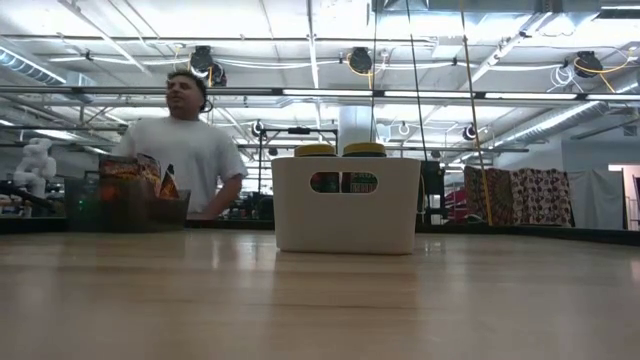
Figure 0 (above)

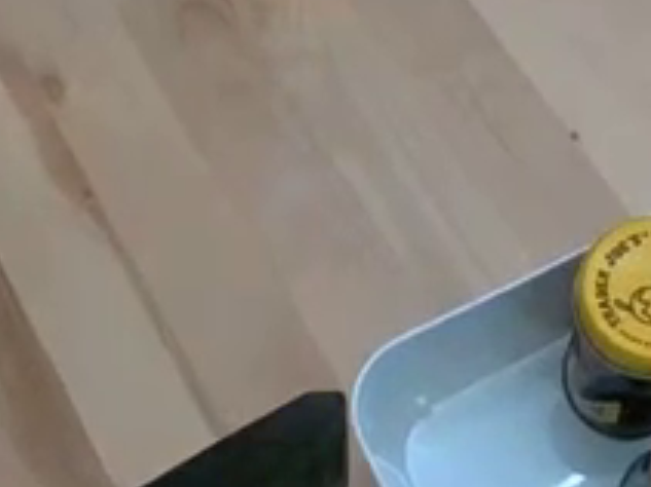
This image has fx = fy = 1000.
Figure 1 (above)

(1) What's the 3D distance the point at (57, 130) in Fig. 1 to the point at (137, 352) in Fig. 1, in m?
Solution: 0.11m
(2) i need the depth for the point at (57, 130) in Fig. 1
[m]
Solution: 0.47m
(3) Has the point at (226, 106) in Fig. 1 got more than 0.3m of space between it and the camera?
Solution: yes
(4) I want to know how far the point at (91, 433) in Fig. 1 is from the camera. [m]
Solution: 0.42m
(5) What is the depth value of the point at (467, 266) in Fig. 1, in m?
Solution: 0.42m
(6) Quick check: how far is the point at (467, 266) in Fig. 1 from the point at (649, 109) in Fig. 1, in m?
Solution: 0.11m
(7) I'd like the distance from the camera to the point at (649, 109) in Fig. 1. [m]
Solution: 0.43m
